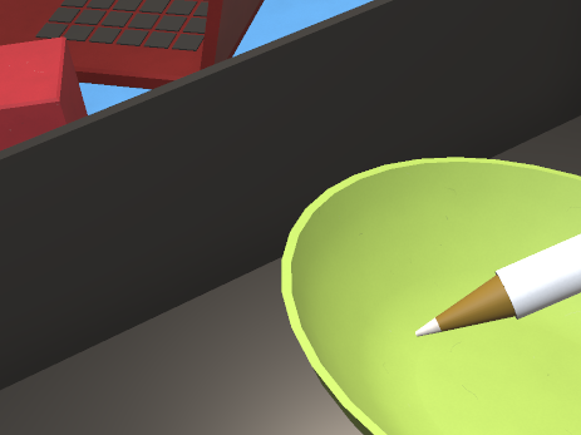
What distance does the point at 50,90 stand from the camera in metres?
0.528

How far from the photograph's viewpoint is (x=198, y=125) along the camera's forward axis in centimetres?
43.1

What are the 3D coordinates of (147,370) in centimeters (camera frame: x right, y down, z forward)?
(-6.4, 6.9, 45.9)

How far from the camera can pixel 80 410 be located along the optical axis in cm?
44.5

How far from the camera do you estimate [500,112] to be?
0.527 m

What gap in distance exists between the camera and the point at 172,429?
43.3 cm

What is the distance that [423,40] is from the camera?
471 mm

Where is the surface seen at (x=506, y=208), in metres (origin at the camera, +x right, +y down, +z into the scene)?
(0.082, -0.003, 0.391)

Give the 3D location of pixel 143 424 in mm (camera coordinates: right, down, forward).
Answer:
(-63, 89, 437)

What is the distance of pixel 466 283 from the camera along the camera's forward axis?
1.246 feet

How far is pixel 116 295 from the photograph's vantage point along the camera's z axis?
462mm

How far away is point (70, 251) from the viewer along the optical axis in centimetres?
43.4
